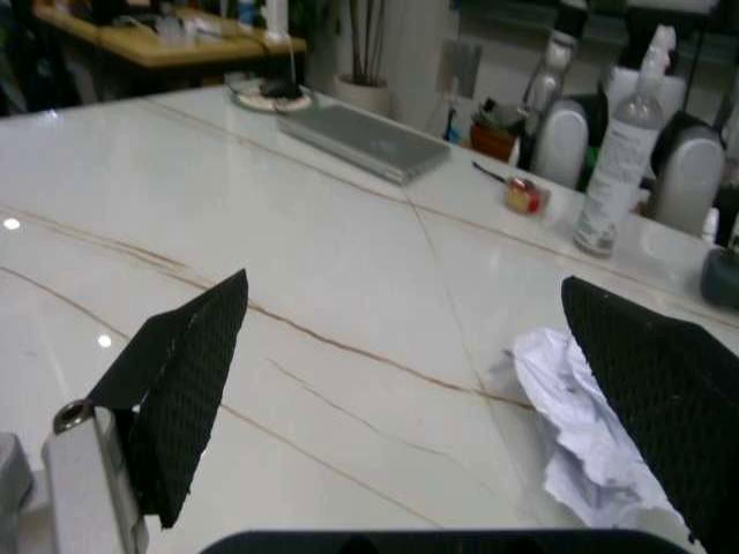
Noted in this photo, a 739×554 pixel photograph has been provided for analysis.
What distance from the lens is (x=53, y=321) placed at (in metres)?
0.349

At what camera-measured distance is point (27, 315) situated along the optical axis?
0.351m

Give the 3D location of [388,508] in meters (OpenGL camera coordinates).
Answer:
(0.016, -0.117, -0.256)

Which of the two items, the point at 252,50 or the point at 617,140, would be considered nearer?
the point at 617,140

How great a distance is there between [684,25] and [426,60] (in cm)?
196.9

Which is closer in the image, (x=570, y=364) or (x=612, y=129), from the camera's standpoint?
(x=570, y=364)

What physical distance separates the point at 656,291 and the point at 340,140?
1.692ft

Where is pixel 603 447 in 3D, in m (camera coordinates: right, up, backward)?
(0.159, -0.084, -0.248)

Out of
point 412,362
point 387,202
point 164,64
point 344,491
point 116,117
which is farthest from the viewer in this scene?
point 164,64

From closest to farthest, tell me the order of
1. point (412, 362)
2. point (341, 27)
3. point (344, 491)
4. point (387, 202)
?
point (344, 491), point (412, 362), point (387, 202), point (341, 27)

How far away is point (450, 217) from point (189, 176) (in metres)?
0.407

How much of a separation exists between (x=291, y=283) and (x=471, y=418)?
21.7 cm

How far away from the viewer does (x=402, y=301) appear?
413 millimetres

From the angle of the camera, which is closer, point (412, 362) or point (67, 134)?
point (412, 362)

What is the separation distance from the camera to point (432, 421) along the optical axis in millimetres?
308

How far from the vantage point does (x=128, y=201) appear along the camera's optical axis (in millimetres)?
512

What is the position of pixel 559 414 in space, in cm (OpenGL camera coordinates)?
(14.0, -7.3, -26.8)

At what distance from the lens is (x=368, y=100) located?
7.781 ft

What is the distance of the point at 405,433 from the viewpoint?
0.298 metres

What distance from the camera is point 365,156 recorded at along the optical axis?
65.2cm

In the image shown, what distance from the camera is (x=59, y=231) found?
451 mm

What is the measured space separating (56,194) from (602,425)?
2.173ft

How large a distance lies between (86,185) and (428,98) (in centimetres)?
226.8
